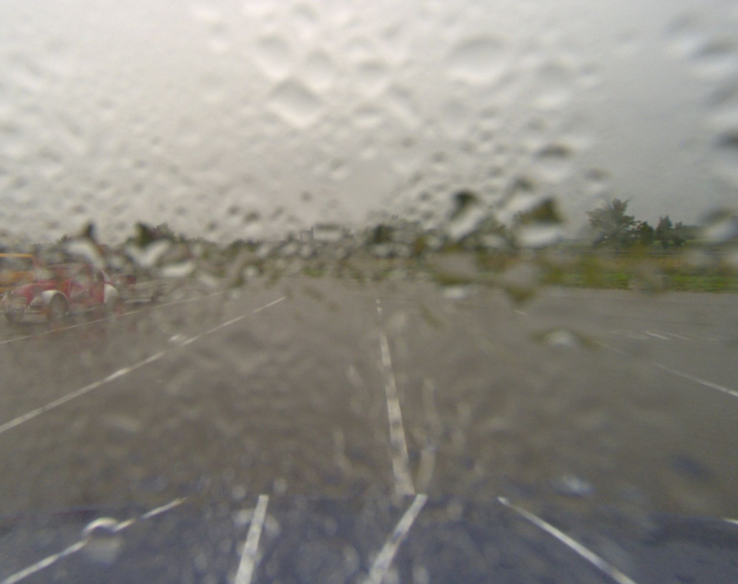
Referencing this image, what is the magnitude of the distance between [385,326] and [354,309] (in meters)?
3.34

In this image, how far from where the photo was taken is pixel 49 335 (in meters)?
9.90

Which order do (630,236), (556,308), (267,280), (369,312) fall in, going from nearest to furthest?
(369,312)
(556,308)
(267,280)
(630,236)

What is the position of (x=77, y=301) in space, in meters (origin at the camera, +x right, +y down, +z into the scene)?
(-7.77, 0.30, 11.13)

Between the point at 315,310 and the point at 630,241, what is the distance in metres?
58.0

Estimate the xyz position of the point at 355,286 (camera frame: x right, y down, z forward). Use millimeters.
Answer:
(-917, -299, 23254)

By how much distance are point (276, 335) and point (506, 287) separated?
13492 mm

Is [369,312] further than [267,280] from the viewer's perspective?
No

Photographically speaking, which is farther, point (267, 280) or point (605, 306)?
point (267, 280)

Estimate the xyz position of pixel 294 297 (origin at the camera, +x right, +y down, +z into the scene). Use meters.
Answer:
(-3.15, 0.23, 18.75)

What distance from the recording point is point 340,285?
2416 cm

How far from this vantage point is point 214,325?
11.0 meters

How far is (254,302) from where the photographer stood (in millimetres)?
17148

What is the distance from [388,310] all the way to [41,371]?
9.78m

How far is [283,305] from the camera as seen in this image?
1566 centimetres

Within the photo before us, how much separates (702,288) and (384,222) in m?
59.8

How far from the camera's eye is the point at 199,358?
7522mm

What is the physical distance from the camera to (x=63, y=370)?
6422 millimetres

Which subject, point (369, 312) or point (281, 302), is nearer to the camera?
point (369, 312)

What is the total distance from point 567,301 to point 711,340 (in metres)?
5.75

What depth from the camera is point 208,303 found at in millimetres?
16668

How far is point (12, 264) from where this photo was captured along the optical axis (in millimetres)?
22583

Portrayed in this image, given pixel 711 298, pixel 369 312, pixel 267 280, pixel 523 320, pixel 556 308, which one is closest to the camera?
pixel 523 320
